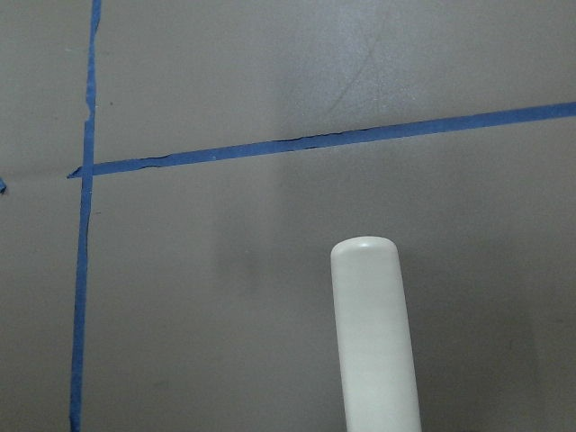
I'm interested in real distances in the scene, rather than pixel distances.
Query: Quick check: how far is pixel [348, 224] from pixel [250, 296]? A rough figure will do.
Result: They're about 3 in apart.
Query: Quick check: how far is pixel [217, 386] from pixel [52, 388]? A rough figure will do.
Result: They're about 5 in apart.
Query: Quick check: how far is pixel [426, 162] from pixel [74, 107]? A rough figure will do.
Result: They're about 12 in apart.
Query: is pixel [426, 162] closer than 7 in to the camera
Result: no
